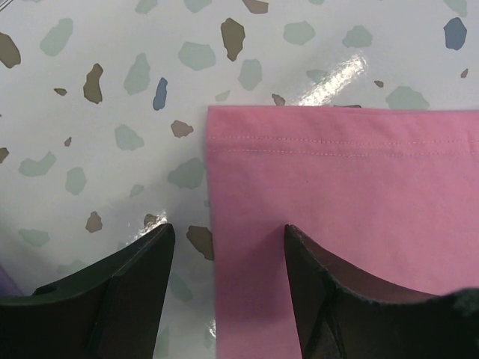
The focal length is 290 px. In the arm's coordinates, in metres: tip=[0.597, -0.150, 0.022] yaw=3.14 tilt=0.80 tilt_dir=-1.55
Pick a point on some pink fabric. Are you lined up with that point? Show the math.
Pink fabric: at (379, 183)
Going straight down, the gripper lands at: (228, 229)
Offset right in the image ≈ 0.079 m
Offset up in the image ≈ 0.024 m
Image right, in the arm's axes = (cos(yaw), sin(yaw)) = (cos(3.14), sin(3.14)) = (-1.000, 0.002)
Image up, in the arm's axes = (-sin(yaw), cos(yaw)) = (-0.002, -1.000)
Move = offset right × image right + offset up × image up = 0.079 × (-1.000, 0.002) + 0.024 × (-0.002, -1.000) = (-0.079, -0.024) m
New position = tip + move = (0.597, -0.150) + (-0.079, -0.024) = (0.518, -0.174) m
Distance to move = √((-0.079)² + (-0.024)²) = 0.083 m
Lined up (within 0.02 m)? 0.083 ≥ 0.02, so no
